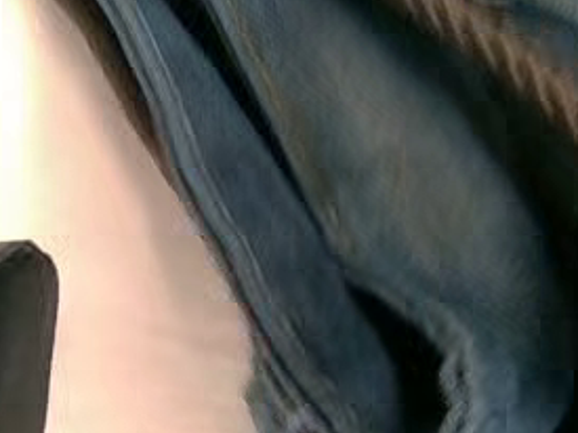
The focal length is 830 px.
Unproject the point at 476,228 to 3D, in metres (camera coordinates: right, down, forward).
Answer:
(0.023, 0.001, 0.103)

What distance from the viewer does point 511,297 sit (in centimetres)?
10.1

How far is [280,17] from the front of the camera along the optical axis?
0.112m

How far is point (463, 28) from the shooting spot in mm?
107

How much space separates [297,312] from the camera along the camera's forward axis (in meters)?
0.103

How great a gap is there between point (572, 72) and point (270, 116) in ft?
0.132

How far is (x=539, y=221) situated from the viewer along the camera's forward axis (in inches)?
4.18

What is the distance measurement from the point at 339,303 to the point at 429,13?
0.040 metres

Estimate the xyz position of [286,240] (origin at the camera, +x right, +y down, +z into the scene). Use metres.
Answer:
(0.000, 0.003, 0.106)

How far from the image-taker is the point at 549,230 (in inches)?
4.18

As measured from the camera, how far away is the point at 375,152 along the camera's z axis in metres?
0.106

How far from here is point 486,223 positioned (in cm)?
10.4

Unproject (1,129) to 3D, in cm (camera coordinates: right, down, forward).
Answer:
(-5.1, -1.6, 14.3)

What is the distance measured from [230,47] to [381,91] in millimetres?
22

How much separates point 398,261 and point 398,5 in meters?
0.035

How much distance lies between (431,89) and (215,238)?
3.5cm

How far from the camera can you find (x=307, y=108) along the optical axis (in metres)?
0.108
